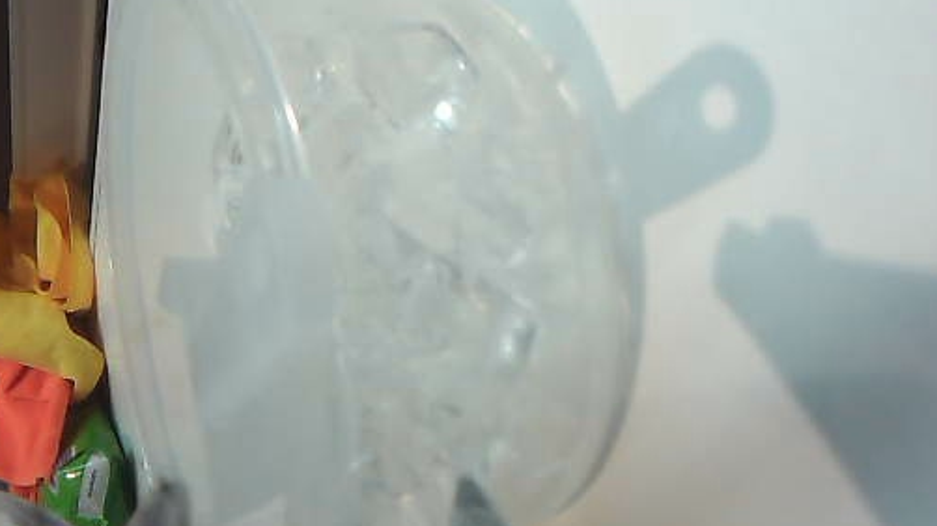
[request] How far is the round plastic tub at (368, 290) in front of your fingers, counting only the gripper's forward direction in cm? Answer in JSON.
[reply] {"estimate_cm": 5.4}
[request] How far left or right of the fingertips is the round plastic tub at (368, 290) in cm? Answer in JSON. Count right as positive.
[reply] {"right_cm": 0.2}
